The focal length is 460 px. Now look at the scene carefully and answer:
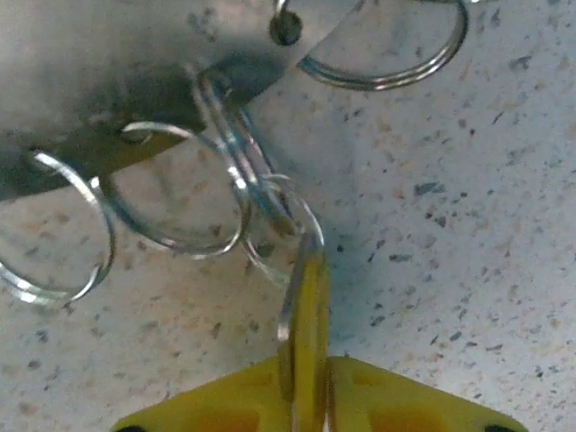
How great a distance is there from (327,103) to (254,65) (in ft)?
0.040

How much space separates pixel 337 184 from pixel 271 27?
1.11 inches

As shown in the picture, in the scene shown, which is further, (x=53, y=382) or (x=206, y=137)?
(x=53, y=382)

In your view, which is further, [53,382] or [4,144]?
[53,382]

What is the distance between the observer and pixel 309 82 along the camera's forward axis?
0.214 ft

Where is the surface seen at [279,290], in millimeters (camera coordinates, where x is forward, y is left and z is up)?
(88, 2, -14)

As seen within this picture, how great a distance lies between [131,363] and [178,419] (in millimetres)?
27

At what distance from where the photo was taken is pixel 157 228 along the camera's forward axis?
74 mm

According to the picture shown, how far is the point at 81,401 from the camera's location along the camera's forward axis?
0.094 m

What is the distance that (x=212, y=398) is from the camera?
0.239 feet

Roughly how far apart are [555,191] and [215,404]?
0.076 metres

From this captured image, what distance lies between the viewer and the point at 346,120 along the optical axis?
0.070m

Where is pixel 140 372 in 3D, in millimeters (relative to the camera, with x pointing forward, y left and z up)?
(93, 29, -31)

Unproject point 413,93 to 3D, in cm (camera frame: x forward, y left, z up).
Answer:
(7.0, -2.0, 1.9)

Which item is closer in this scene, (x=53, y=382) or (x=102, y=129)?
(x=102, y=129)

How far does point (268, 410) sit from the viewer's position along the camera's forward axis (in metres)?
0.068

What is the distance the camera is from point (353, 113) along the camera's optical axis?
7.0cm

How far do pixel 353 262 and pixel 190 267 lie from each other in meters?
0.031

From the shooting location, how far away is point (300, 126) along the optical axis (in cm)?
6.9

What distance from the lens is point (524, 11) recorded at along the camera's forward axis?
0.216 ft

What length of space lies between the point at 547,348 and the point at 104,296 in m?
0.115
